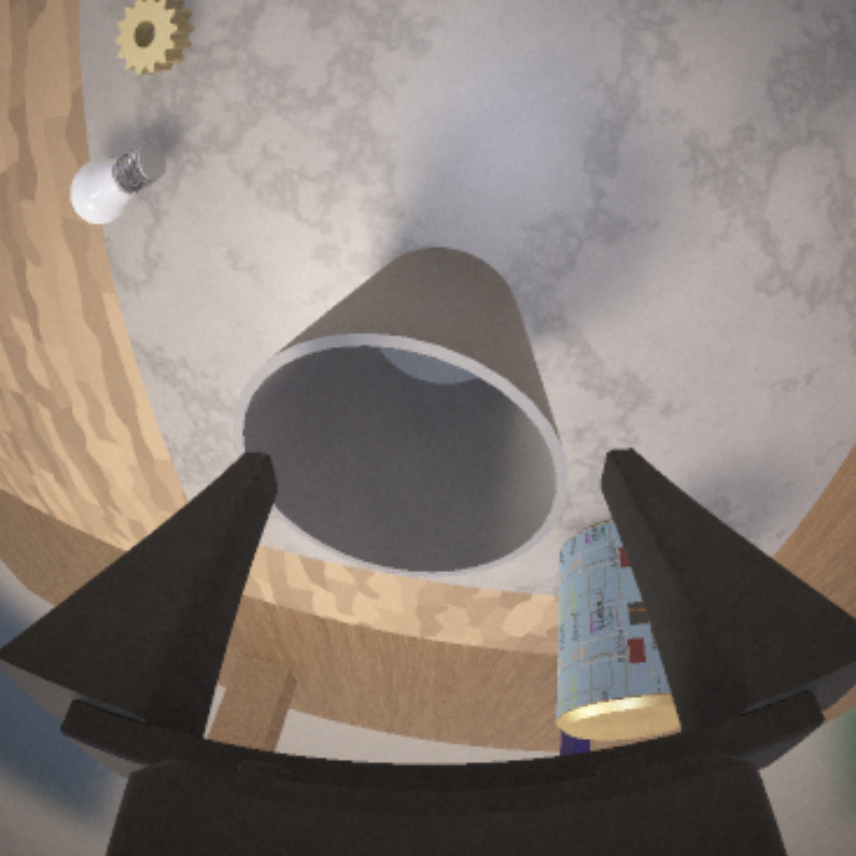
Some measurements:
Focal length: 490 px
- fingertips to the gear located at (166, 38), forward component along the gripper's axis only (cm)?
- Moving straight along its axis, the tool tip reaches the level of the gear located at (166, 38) after 9.3 centimetres.
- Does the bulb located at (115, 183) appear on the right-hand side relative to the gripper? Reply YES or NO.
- NO.
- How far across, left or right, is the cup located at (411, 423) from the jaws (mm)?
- Measured sideways from the fingers, the position of the cup located at (411, 423) is 10 millimetres left.
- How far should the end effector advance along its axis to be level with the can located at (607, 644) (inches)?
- Looking down the gripper's axis, the fingertips are behind the can located at (607, 644) by 1.2 inches.
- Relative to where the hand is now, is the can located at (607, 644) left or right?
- To line up with the can located at (607, 644), the gripper must shift right.
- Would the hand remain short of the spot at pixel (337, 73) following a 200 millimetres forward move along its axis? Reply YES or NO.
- NO.
